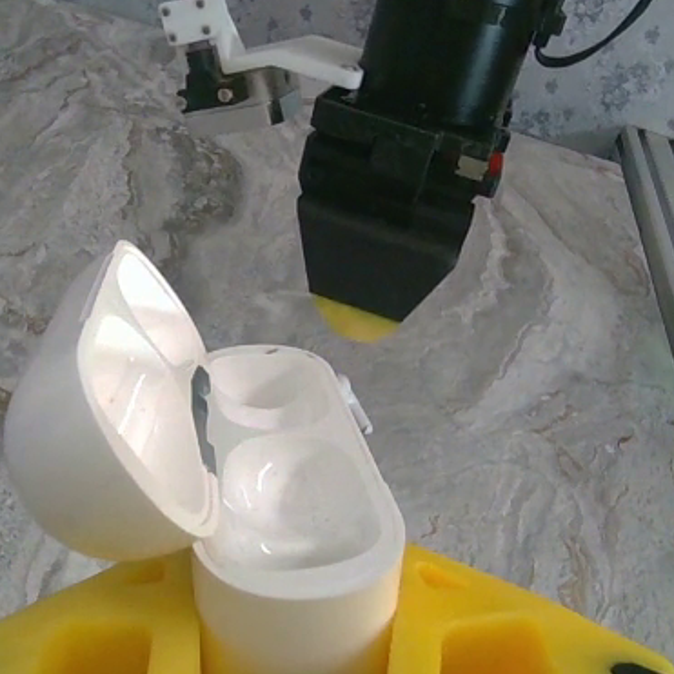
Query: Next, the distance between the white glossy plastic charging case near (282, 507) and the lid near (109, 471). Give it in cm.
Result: About 1.9 centimeters
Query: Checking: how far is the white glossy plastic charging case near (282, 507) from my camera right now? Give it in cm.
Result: About 7.4 centimeters
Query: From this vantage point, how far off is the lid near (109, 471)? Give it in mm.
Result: About 65 millimeters
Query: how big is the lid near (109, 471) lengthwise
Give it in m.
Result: About 0.033 meters
